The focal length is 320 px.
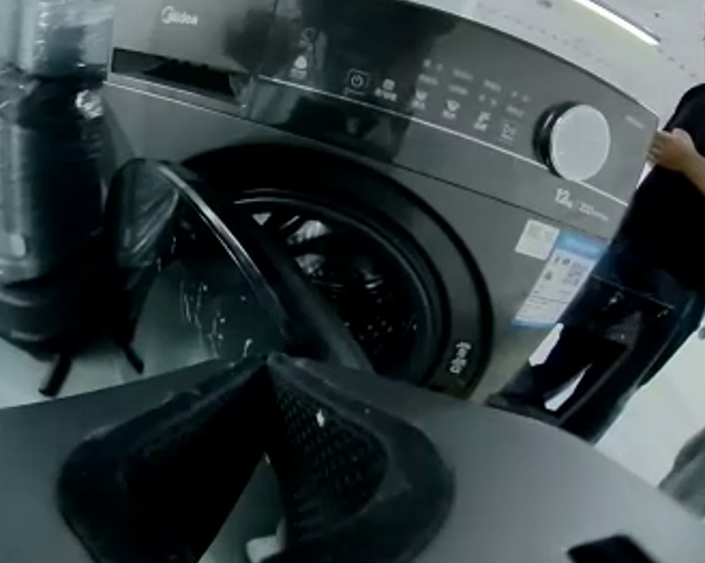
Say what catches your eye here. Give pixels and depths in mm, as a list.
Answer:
- bulky plastic-wrapped load [16,86]: 286 mm
- dark front-loading washing machine [423,116]: 249 mm
- drum [371,279]: 349 mm

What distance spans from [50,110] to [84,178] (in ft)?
0.610

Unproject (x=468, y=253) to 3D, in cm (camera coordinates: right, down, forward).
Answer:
(11.0, -2.4, 31.6)

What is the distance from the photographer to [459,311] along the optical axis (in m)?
0.352

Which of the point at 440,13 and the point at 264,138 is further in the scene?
the point at 264,138

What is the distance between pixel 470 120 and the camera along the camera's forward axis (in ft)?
0.818

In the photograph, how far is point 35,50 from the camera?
0.283 meters

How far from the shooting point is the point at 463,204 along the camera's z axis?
11.34 inches

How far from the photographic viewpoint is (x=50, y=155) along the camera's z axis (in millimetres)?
406

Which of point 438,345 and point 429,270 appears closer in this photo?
point 429,270

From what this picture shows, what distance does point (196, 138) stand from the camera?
0.270 m

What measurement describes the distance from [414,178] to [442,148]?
0.035 metres

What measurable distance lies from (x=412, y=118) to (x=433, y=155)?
0.036 metres

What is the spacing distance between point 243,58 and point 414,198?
199mm

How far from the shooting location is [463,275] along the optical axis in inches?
12.98

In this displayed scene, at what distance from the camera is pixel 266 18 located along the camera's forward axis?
0.208m

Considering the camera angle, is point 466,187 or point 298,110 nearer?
point 298,110

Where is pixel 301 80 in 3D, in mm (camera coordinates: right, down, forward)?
(-37, -167, 236)
